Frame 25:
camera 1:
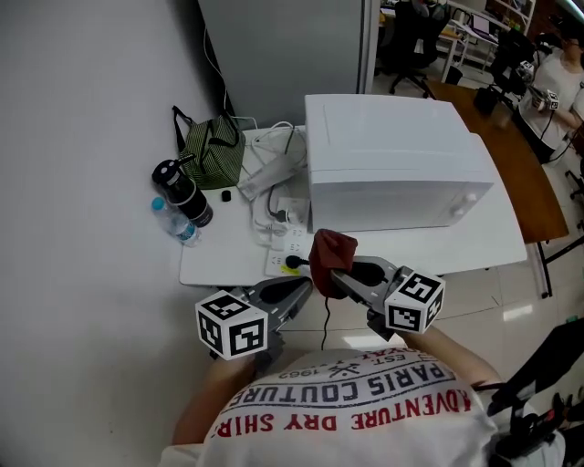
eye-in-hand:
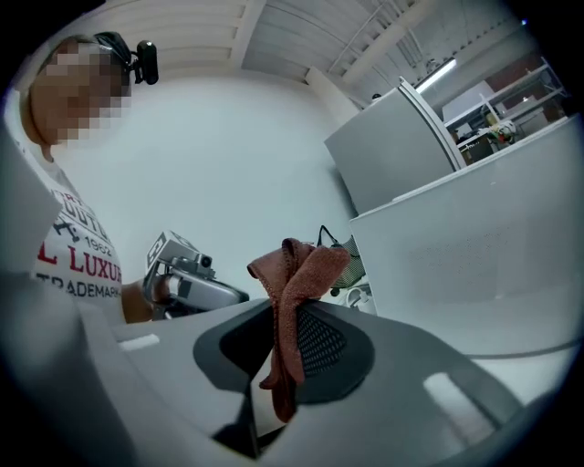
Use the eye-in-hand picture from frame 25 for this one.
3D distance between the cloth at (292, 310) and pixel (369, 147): 769 mm
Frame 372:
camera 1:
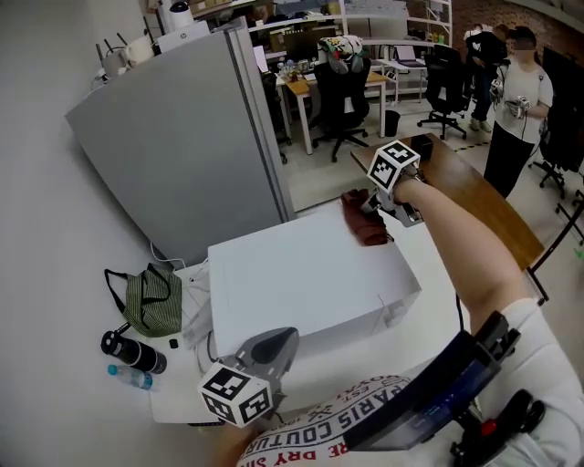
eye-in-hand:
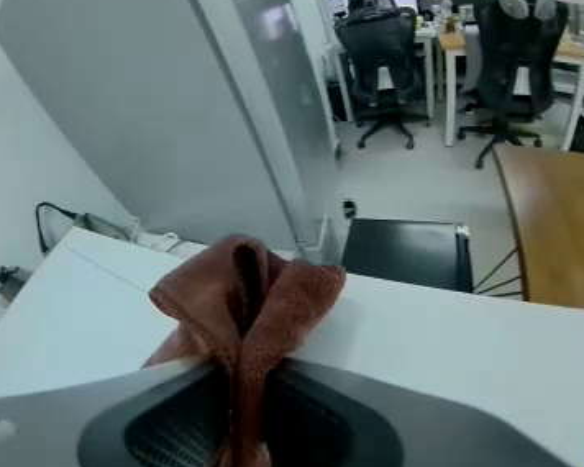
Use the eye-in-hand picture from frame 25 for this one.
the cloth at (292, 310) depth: 90 mm
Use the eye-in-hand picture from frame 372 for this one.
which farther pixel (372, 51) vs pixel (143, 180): Pixel (372, 51)
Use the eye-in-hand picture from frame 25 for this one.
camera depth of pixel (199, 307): 116 mm
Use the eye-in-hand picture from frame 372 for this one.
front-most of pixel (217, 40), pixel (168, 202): Pixel (217, 40)
